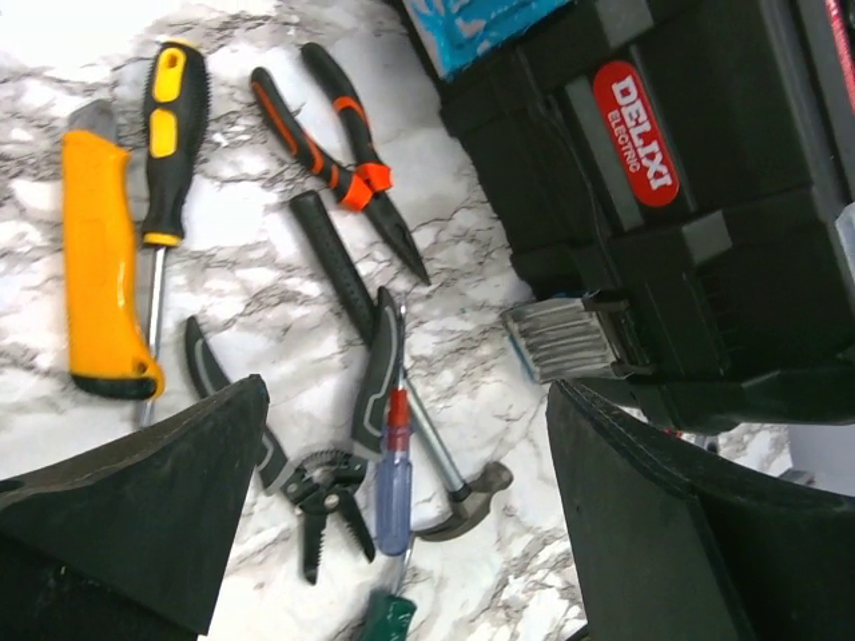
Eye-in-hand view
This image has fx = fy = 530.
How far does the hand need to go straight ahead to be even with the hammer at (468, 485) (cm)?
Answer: About 6.5 cm.
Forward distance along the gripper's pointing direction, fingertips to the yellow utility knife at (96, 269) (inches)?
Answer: It's 3.5 in.
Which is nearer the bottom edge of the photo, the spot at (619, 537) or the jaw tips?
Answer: The spot at (619, 537) is closer to the bottom edge than the jaw tips.
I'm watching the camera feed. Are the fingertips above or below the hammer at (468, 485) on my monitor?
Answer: The fingertips appear above the hammer at (468, 485) in the frame.
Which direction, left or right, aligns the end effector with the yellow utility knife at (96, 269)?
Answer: The yellow utility knife at (96, 269)? left.
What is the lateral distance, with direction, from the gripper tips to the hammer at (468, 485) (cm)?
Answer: For the hammer at (468, 485): 3.2 cm right.
